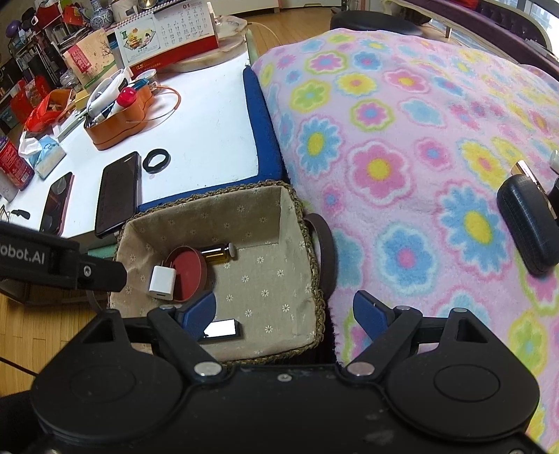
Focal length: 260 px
Tell me whether the flowered blanket at pixel column 402, row 140 is closer to the camera than the plug at pixel column 162, row 282. (Y/N) Y
Give me the range from the camera to point column 85, row 206. Round it. 0.35 metres.
Depth estimate for the tube at pixel column 224, row 329, please. Round it. Looks like 0.29 metres.
What's the camera's distance to the basket at pixel column 304, row 224? Round it. Somewhere near 0.26 metres.
Any idea how far the basket at pixel column 304, row 224 is from the tube at pixel column 224, row 329? Round it. It's about 0.16 metres.
